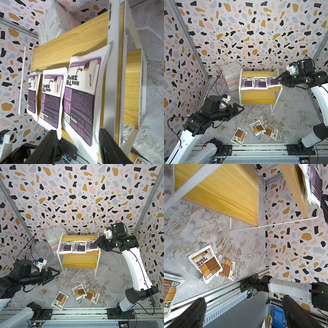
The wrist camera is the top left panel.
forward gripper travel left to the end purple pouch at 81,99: 36 millimetres
